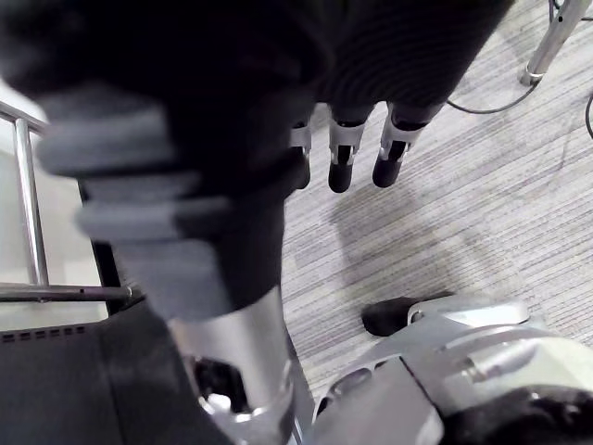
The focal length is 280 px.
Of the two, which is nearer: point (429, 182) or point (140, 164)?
point (140, 164)

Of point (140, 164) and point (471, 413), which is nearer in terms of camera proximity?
point (140, 164)

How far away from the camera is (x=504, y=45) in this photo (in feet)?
1.931

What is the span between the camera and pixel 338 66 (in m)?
0.073

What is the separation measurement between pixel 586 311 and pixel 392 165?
0.586m

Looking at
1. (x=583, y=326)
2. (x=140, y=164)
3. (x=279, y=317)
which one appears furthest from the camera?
(x=583, y=326)

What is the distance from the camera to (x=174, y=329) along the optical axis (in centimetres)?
6.8

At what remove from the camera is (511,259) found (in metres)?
0.529

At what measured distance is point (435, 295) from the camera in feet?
1.802

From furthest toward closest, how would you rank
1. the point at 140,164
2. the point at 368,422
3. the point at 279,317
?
the point at 368,422 → the point at 279,317 → the point at 140,164

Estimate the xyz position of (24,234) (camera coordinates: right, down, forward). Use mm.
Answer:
(-481, 0, 505)

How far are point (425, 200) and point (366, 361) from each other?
1.636 ft

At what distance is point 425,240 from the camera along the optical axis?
1.866 ft

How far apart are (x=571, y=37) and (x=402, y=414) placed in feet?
2.802

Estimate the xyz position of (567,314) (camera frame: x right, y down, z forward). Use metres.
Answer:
(0.498, 0.144, 0.494)

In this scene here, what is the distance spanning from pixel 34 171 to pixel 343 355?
76.3 cm

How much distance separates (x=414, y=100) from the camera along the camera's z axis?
87 millimetres

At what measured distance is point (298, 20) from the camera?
0.046 metres

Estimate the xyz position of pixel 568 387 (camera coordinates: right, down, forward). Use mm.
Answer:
(99, 55, 97)

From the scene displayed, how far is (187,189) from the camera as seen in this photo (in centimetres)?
5.1

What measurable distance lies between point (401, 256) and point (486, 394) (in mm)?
499

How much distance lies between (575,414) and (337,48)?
0.452ft
